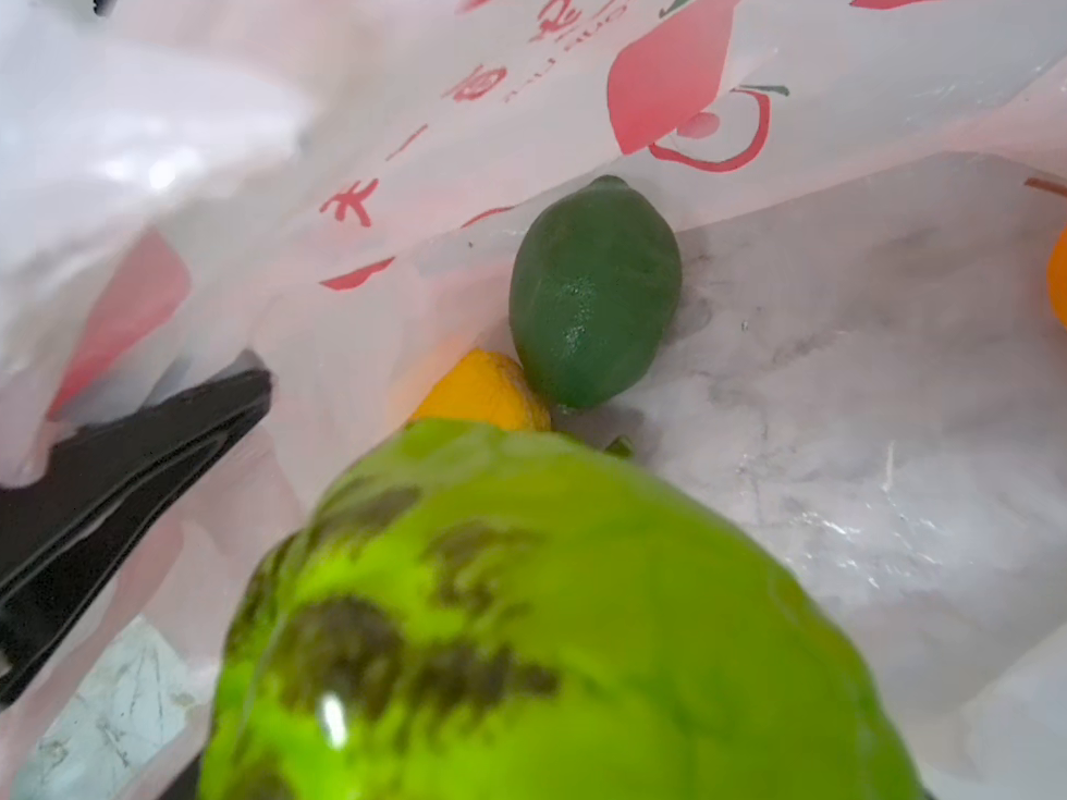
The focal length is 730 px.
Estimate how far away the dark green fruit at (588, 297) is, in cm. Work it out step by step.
Real size ≈ 7.1 cm
Endpoints: (513, 337), (679, 250)
Size in the image = √((679 - 513)² + (337 - 250)²) = 187 px
Distance = focal length · real size / size in the image = 730 · 7.1 / 187 = 27.7 cm
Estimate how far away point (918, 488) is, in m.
0.26
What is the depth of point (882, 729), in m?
0.07
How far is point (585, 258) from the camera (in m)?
0.27
